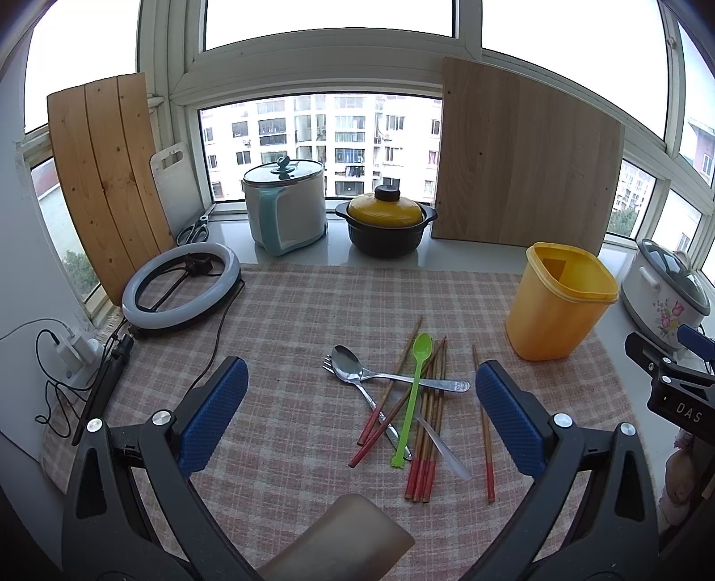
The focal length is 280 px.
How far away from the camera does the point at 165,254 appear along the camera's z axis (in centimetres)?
49.0

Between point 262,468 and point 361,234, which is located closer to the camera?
point 262,468

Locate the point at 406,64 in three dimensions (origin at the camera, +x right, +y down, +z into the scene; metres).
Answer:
(0.098, -0.450, 0.430)

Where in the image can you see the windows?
(330, 18)

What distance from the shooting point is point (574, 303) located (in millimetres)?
249

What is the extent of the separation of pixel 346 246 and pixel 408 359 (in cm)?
30.0

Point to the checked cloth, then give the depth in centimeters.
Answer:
(286, 322), 40.0 centimeters

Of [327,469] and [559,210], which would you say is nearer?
[327,469]

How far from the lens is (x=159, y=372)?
1.001ft

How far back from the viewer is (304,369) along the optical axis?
33.7 cm

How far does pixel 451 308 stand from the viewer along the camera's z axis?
429 millimetres

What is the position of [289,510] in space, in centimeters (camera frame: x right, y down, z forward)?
(-6.8, 22.5, 19.6)

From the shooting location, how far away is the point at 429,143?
0.61m

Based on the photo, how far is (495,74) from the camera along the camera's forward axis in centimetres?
39.9

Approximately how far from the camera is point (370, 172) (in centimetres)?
66.9

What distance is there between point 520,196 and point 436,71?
0.34m

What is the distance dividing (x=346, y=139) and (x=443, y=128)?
0.25 m

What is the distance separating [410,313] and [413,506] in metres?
0.28

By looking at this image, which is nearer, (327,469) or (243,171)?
(327,469)
